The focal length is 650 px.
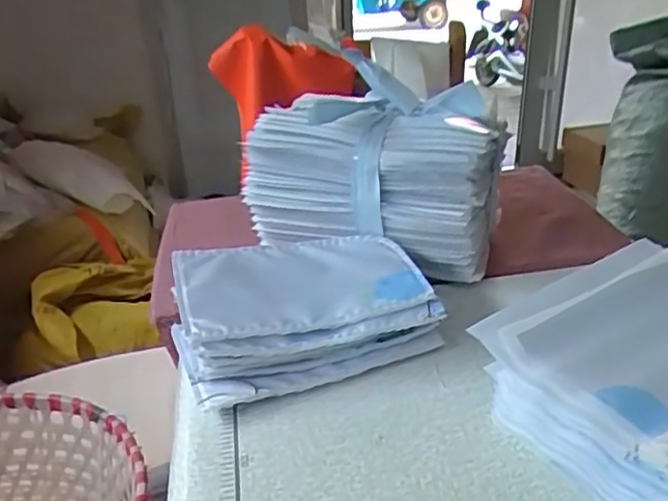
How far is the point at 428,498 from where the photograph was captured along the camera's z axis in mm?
425

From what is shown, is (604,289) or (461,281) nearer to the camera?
(604,289)

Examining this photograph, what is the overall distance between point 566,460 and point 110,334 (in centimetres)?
133.4

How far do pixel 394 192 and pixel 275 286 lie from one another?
0.141m

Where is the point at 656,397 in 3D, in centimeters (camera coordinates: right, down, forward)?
(21.1, 9.6, 41.4)

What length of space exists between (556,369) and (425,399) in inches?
4.57

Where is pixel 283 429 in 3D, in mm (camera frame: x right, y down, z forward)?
(-37, 134, 489)

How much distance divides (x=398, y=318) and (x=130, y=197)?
1455 millimetres

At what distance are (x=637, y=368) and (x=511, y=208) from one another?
39.0cm

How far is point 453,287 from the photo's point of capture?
0.645 meters

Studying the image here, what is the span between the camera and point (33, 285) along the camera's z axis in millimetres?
1569

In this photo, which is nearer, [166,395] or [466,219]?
[466,219]

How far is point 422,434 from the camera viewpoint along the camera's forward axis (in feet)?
1.560

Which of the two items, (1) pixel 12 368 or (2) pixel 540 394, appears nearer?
(2) pixel 540 394

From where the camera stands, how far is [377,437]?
476 millimetres

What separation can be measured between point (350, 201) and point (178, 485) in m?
0.302

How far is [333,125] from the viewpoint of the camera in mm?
610

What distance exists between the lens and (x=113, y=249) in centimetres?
179.4

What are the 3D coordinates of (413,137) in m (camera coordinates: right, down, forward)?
(0.075, -0.106, 0.609)

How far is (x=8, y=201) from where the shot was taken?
62.95 inches

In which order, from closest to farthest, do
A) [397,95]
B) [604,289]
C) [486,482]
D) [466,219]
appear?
[486,482]
[604,289]
[466,219]
[397,95]

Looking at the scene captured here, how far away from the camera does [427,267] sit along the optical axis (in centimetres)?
65.0

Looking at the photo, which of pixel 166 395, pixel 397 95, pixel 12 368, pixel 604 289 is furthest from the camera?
pixel 12 368
